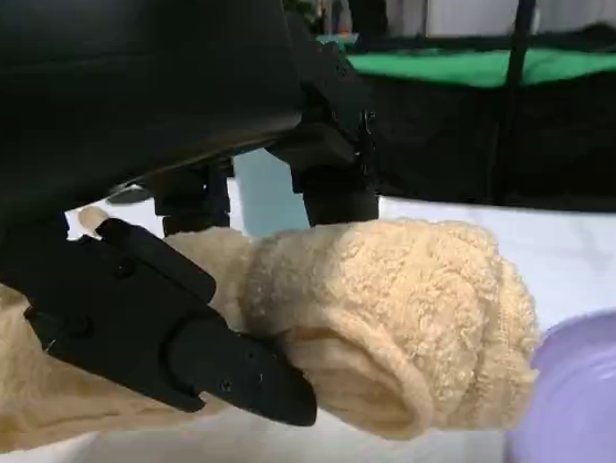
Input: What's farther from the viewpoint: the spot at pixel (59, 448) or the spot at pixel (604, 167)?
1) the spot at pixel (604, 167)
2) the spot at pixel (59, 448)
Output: 1
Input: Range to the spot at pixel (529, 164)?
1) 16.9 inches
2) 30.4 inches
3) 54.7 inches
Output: 2
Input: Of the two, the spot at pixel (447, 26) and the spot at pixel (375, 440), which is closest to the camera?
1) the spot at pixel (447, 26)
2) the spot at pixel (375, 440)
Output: 2
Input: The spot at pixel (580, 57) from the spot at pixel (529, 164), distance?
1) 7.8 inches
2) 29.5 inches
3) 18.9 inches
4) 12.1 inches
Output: 1
